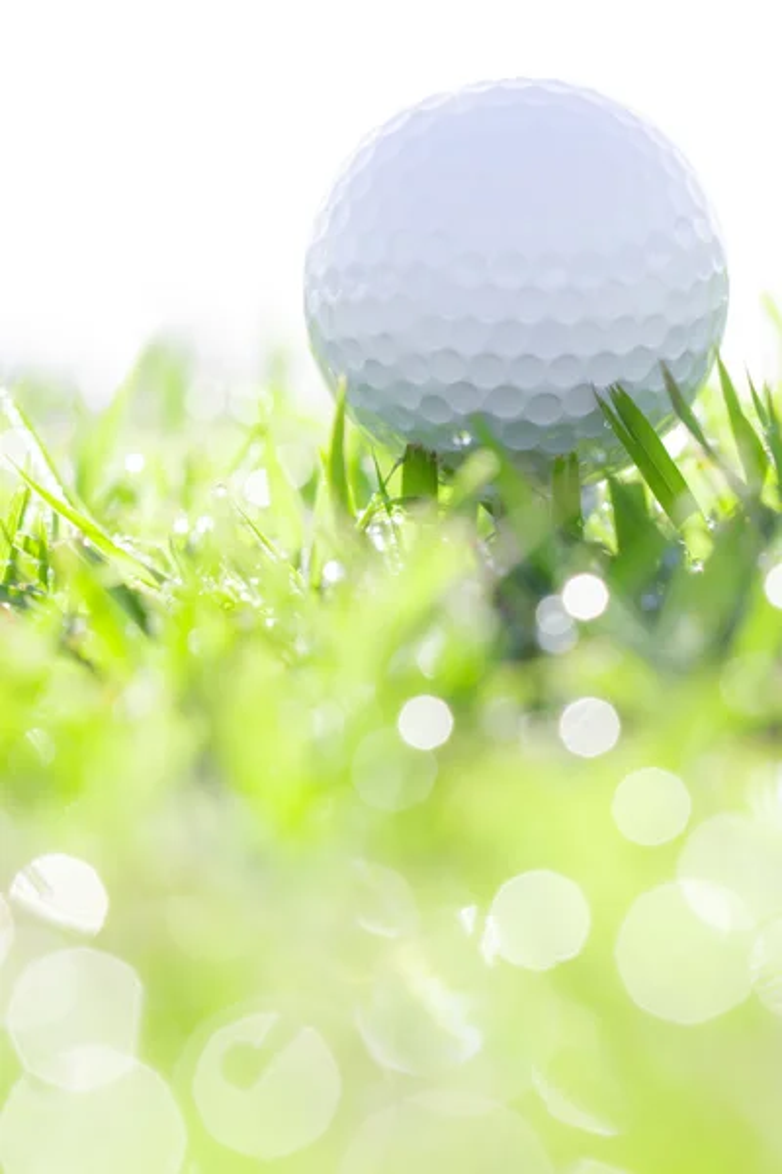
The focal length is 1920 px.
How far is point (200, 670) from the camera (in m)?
0.136
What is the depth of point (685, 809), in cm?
12.4
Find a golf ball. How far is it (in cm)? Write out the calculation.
Location: (513, 272)
Endpoints: (305, 304), (720, 241)
Span in the image = sqrt((720 - 305)**2 + (304 - 241)**2) = 420 px
True span ~ 4.4 cm
Depth = focal length * true span / span in the image = 1920 * 4.4 / 420 = 20.1 cm
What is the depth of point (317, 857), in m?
0.120
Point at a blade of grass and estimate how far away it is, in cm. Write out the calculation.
Location: (96, 537)
Endpoints: (12, 462), (159, 586)
Span in the image = sqrt((159 - 12)**2 + (586 - 462)**2) = 192 px
True span ~ 1.6 cm
Depth = focal length * true span / span in the image = 1920 * 1.6 / 192 = 16.0 cm
